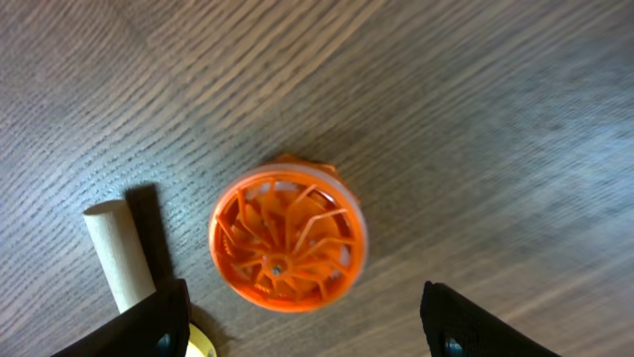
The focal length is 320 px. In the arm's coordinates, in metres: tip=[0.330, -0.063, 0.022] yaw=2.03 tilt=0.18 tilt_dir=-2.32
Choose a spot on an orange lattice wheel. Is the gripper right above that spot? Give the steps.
Orange lattice wheel: at (289, 231)
Where the gripper would land: (315, 281)
Gap right in the picture ~ -0.008 m
Gap up in the picture ~ 0.017 m
Picture right, in the arm's axes = (cos(yaw), sin(yaw)) = (cos(2.03), sin(2.03)) = (-0.443, 0.896)
Picture up, in the arm's axes = (-sin(yaw), cos(yaw)) = (-0.896, -0.443)
Move = gap right * picture right + gap up * picture up = -0.008 * (-0.443, 0.896) + 0.017 * (-0.896, -0.443) = (-0.012, -0.015) m
Goal = tip + move = (0.330, -0.063) + (-0.012, -0.015) = (0.318, -0.078) m
Distance to move = sqrt((-0.012)**2 + (-0.015)**2) = 0.019 m
Lined up (within 0.02 m)? 0.019 < 0.02, so yes
